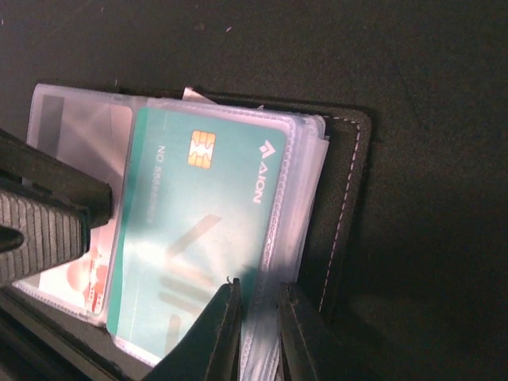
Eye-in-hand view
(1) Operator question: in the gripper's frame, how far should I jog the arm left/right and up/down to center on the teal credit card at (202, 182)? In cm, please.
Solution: 1.9 centimeters to the left / 3.1 centimeters up
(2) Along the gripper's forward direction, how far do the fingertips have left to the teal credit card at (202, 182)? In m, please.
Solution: 0.019 meters
